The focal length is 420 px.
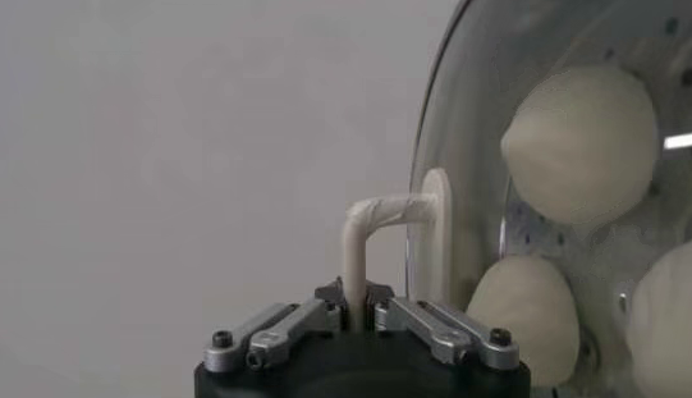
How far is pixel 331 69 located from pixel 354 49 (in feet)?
0.13

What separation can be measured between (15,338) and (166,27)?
15.33 inches

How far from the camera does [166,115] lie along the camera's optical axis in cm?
47.9

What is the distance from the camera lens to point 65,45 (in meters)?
0.47

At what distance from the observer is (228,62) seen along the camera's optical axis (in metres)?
0.49

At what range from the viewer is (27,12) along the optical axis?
1.551 feet

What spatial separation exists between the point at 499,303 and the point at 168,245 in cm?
36.0

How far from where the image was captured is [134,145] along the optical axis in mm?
472

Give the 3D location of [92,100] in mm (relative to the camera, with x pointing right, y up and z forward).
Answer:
(-294, 114, 471)

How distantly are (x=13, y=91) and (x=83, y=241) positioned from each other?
19.2cm

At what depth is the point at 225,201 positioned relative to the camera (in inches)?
18.78

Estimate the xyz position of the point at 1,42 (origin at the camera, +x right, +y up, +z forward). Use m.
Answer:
(-0.402, 0.182, 0.467)

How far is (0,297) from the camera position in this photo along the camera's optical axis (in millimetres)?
443

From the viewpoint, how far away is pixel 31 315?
445 mm

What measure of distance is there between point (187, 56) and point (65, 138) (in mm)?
167

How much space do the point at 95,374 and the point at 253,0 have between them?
467 millimetres

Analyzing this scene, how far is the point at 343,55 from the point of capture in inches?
19.90

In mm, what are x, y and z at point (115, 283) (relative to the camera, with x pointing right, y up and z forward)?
(-258, -94, 458)
